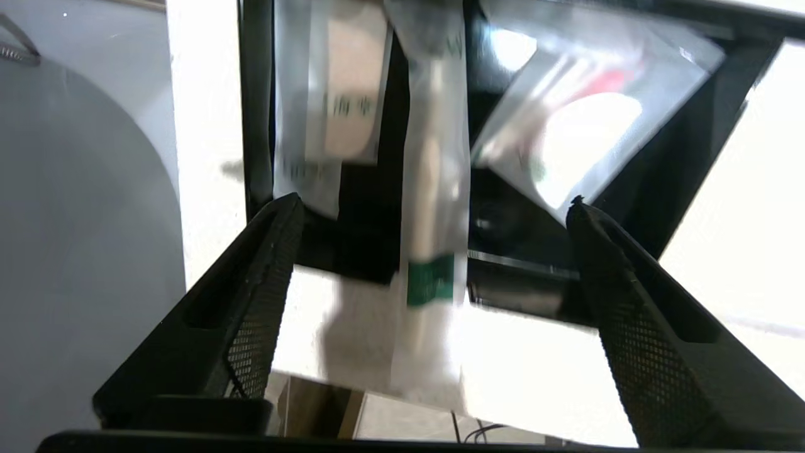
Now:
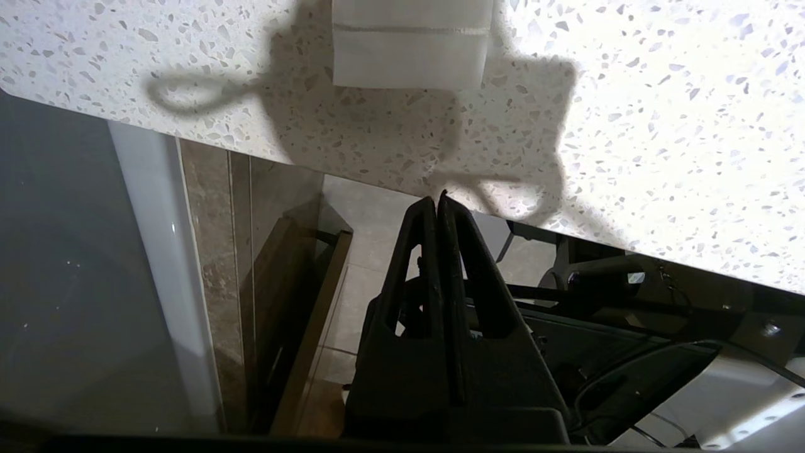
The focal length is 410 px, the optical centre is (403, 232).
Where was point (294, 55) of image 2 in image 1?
[361, 333]
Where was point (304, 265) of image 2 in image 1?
[324, 396]
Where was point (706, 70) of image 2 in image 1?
[582, 345]
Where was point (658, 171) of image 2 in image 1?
[572, 390]
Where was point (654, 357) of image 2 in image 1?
out of view
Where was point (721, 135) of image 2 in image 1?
[601, 374]
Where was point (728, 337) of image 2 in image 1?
out of view
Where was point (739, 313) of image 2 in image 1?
out of view
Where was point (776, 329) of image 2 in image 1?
out of view
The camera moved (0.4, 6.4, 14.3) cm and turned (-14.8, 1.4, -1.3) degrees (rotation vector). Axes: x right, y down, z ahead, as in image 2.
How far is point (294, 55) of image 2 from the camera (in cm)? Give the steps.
In image 1: (361, 333)
Lens distortion: small
Corrected for the turn = (361, 333) rotated by (14.8, -1.4, 1.3) degrees = (351, 224)
Parallax in y = 224 - 55 = 169 px
Pixels from centre = 224 - 232 = -8 px
Depth = (focal length * move down - pixels from centre * move ahead) / parallax = (410 * 6.4 - (-8) * 14.3) / 169 = (2624 - (-114.4)) / 169 = 2738.4 / 169 = 16.2 cm
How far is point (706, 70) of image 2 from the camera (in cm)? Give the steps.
In image 1: (582, 345)
Lens distortion: small
Corrected for the turn = (582, 345) rotated by (14.8, -1.4, 1.3) degrees = (563, 239)
Parallax in y = 239 - 70 = 169 px
Pixels from centre = 239 - 232 = 7 px
Depth = (focal length * move down - pixels from centre * move ahead) / parallax = (410 * 6.4 - 7 * 14.3) / 169 = (2624 - 100.1) / 169 = 2523.9 / 169 = 14.9 cm
